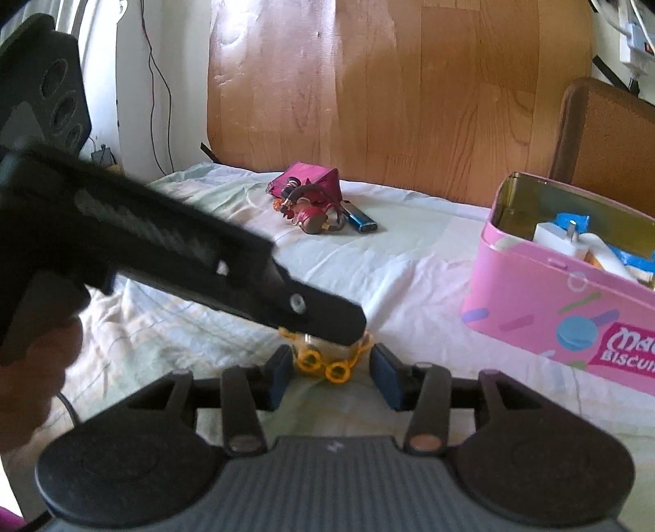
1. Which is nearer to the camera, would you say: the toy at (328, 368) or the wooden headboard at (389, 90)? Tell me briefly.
The toy.
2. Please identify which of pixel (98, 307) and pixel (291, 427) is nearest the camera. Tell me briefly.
Pixel (291, 427) is closer.
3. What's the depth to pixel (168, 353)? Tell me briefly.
About 0.165 m from the camera.
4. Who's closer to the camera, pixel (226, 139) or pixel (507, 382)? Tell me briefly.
I'd say pixel (507, 382).
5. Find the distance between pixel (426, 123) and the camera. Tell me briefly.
Estimated at 0.416 m.
